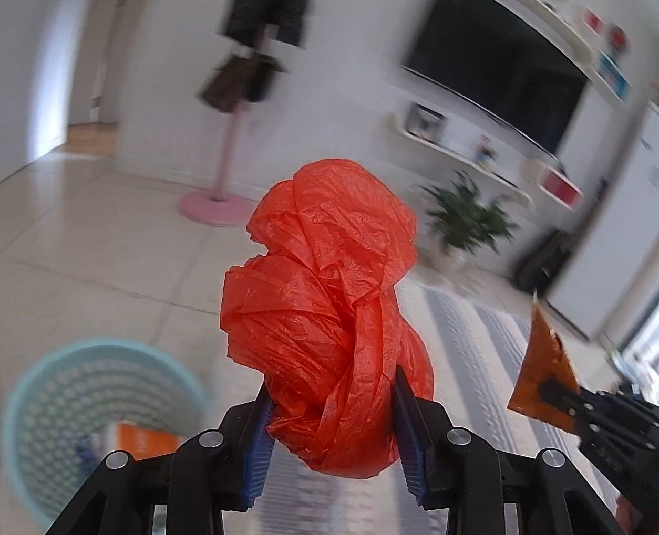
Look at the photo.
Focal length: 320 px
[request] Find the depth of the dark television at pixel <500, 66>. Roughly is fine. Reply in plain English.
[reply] That's 1.3 m.
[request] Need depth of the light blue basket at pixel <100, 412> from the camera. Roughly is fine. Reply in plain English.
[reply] Maybe 0.4 m.
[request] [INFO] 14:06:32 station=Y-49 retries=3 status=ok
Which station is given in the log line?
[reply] Y-49
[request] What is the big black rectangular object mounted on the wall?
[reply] A television
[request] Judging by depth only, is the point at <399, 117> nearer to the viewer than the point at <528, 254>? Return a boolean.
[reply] true
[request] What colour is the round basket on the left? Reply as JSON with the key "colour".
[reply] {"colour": "light blue"}
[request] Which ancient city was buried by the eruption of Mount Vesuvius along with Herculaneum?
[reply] Pompeii
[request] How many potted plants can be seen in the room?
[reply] There is one potted plant.
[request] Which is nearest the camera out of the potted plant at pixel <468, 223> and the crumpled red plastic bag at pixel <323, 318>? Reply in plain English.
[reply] The crumpled red plastic bag is nearer.
